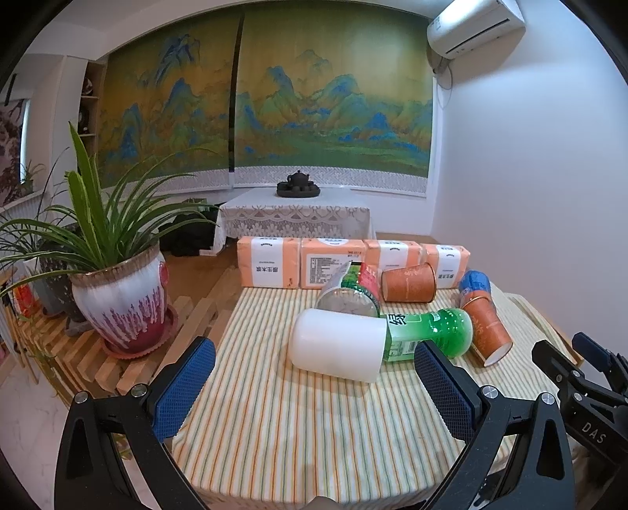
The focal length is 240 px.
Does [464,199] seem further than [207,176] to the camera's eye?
No

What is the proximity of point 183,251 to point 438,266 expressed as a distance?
1.38 meters

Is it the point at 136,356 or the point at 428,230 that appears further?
the point at 428,230

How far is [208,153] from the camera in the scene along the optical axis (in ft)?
5.07

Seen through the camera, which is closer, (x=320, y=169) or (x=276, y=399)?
(x=276, y=399)

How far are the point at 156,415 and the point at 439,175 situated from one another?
2.03 meters

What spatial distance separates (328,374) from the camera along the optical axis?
0.24 meters

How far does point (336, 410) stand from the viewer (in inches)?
8.62

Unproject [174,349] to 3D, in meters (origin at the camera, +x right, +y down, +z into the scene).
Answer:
(-0.213, 0.124, 0.306)

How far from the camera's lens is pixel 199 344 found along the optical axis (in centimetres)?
9.5

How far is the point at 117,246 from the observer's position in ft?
0.79

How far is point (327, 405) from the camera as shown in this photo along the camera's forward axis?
22.6 cm

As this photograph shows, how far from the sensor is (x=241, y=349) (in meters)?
0.29

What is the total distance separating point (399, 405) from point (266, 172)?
1717 mm

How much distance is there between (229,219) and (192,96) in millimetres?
1242

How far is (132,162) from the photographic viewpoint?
151.9 cm

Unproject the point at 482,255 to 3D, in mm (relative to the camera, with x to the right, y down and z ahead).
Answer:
(988, -68, 1182)
